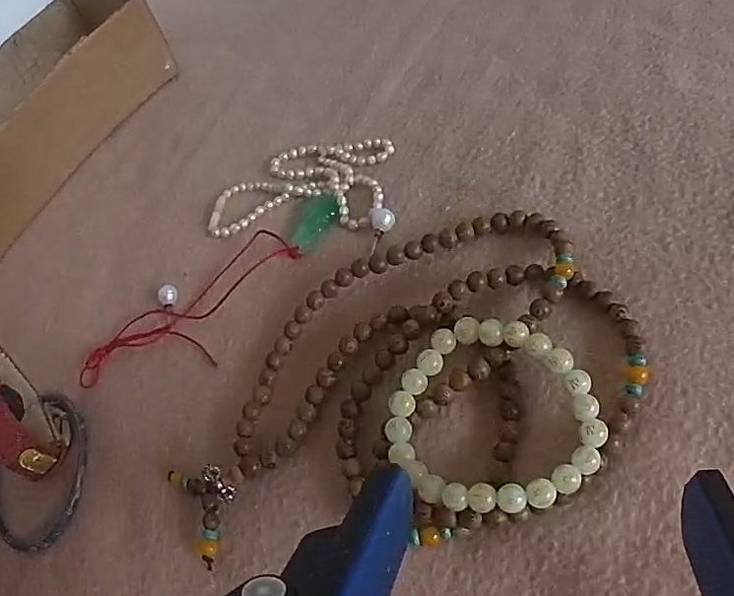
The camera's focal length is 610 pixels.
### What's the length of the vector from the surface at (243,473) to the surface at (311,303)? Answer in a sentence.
My estimate is 2.5 inches.

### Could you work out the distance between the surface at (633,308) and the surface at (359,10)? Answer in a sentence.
It comes to 10.2 inches.

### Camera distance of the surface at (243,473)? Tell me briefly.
About 7.4 inches.

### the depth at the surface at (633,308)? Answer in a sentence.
The surface at (633,308) sits about 6.9 inches away.

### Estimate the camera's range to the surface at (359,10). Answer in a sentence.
I'd estimate 13.4 inches.

